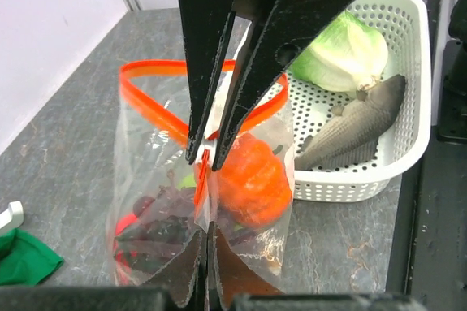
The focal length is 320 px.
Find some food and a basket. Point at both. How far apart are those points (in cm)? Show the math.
Food: pixel (347, 140), depth ≈ 40.1 cm
Basket: pixel (399, 16), depth ≈ 45.0 cm
Gap across the image ≈ 20.9 cm
Depth gap = 45.0 − 40.1 = 4.9 cm
Straight-line distance = √(gap across the image² + depth gap²) = √(20.9² + 4.9²) = 21.5 cm
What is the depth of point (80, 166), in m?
0.551
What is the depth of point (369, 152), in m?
0.399
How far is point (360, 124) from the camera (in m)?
0.399
